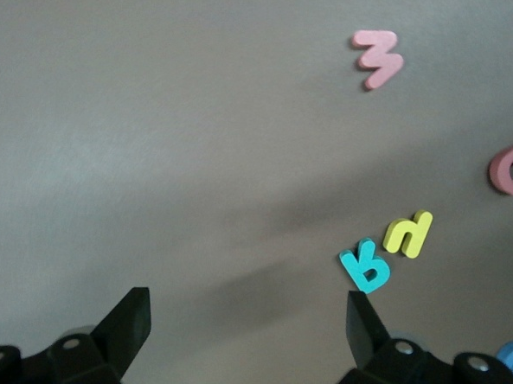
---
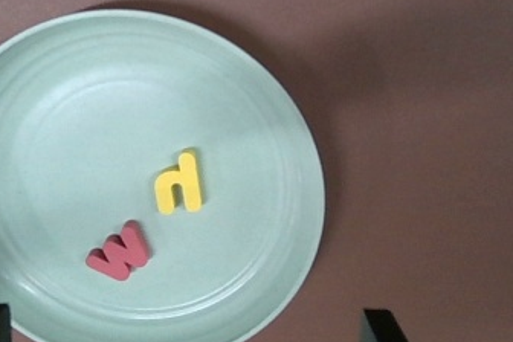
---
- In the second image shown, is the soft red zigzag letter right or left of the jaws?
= left
